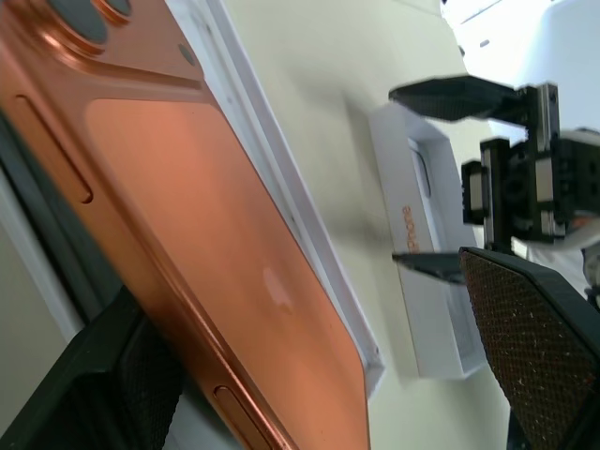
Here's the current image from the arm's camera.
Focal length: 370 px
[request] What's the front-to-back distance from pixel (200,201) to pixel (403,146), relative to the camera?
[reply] About 173 mm.
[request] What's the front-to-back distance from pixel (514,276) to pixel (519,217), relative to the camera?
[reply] About 115 mm.
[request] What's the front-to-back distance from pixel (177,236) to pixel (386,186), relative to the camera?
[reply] About 193 mm.
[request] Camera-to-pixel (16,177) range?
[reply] About 83 mm.
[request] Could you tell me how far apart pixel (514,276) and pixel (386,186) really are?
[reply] About 191 mm.
